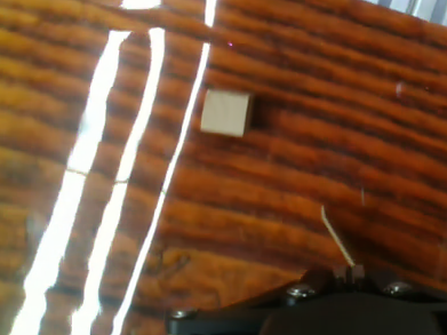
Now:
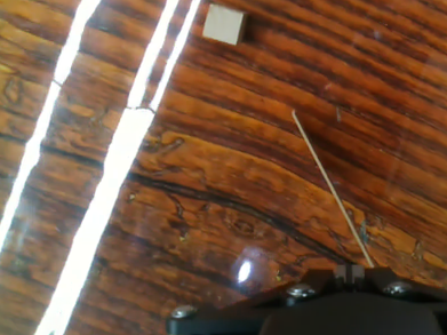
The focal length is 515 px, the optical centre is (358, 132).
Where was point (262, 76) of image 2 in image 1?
[279, 168]
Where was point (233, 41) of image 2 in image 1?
[239, 131]
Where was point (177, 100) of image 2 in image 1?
[179, 208]
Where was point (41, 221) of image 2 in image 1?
out of view
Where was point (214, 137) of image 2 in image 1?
[227, 250]
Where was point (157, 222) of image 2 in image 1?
out of view
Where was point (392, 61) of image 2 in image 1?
[440, 132]
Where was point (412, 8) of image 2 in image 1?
out of view
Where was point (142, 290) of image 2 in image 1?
out of view
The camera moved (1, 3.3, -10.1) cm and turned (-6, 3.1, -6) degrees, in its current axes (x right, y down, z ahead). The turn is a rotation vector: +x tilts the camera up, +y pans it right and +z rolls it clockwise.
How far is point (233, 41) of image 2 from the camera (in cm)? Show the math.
Same point in image 1: (239, 131)
Lens distortion: small
Without the rotation = (239, 131) rotated by (6, -3.1, 6) degrees = (212, 62)
Shift in x = 212 − 233 = -21 px
Pixels from centre = 212 − 358 = -146 px
Depth = (focal length × move right − pixels from centre × move ahead) ÷ shift = (515 × 1 − (-146) × (-10.1)) ÷ (-21) = (515 − 1474.6) ÷ (-21) = -959.6 ÷ (-21) = 45.7 cm
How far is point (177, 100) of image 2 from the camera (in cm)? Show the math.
Same point in image 1: (179, 208)
Lens distortion: small
Without the rotation = (179, 208) rotated by (6, -3.1, 6) degrees = (144, 134)
Shift in y = 134 − 100 = 34 px
Pixels from centre = 134 − 132 = 2 px
Depth = (focal length × move down − pixels from centre × move ahead) ÷ shift = (515 × 3.3 − 2 × (-10.1)) ÷ 34 = (1699.5 − (-20.2)) ÷ 34 = 1719.7 ÷ 34 = 50.6 cm
